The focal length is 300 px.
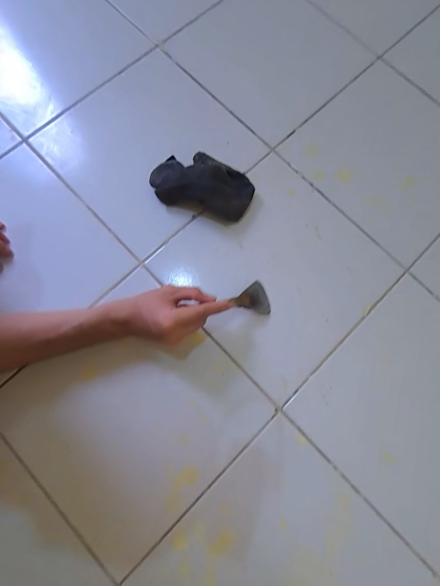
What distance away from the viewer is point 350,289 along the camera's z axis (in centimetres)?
46.1

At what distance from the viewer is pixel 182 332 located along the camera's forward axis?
0.372m

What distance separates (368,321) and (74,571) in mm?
522

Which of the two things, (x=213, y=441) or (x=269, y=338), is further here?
(x=269, y=338)

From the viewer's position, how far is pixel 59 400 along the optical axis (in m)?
0.405

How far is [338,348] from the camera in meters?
0.449

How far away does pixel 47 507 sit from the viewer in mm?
393

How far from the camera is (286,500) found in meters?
0.401

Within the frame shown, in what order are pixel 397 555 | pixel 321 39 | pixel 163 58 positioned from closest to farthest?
pixel 397 555
pixel 163 58
pixel 321 39

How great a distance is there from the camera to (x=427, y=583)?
389mm

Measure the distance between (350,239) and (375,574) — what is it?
45.7cm

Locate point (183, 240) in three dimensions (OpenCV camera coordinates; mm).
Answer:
(-57, -83, 464)

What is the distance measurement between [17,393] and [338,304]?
478 millimetres

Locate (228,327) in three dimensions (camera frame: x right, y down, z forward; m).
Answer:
(0.013, 0.051, 0.445)

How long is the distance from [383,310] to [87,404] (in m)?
0.450

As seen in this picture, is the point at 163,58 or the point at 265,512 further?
the point at 163,58

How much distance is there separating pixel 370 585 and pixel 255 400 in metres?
0.264

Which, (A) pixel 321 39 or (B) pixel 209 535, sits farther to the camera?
(A) pixel 321 39

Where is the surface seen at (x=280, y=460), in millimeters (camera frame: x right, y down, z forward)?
(81, 225, 405)

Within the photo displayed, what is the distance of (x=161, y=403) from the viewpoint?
41.4cm

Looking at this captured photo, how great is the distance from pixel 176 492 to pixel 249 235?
377mm

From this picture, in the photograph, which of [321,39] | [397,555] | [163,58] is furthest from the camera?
[321,39]

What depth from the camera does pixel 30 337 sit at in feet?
1.252
